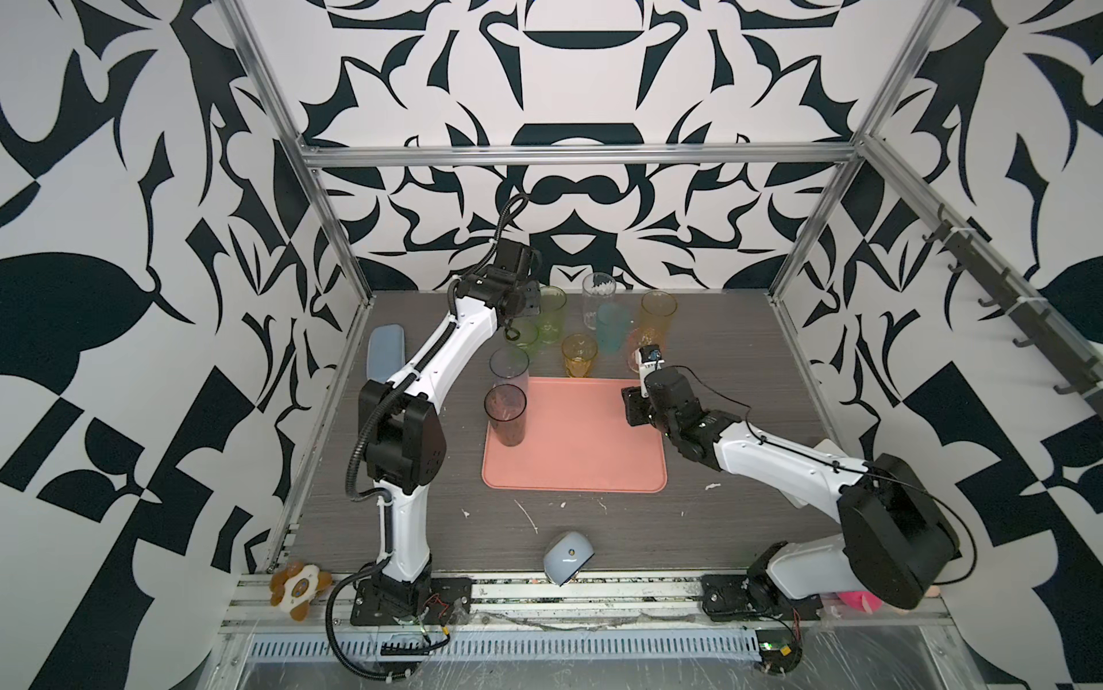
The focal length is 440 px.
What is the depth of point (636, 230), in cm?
114.3
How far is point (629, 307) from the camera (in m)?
1.03
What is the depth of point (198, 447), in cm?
69.9
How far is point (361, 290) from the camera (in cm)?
124.4
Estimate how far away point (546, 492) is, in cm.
87.7
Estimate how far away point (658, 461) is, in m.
0.91
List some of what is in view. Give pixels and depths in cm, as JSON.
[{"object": "tall amber glass", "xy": [659, 306], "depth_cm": 102.8}, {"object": "short amber glass", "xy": [579, 352], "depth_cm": 107.6}, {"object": "clear tall glass", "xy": [597, 291], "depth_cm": 115.0}, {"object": "grey computer mouse", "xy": [565, 555], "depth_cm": 71.5}, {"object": "teal dimpled tumbler", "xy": [613, 318], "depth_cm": 105.9}, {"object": "brown plush toy", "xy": [293, 587], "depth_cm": 74.0}]
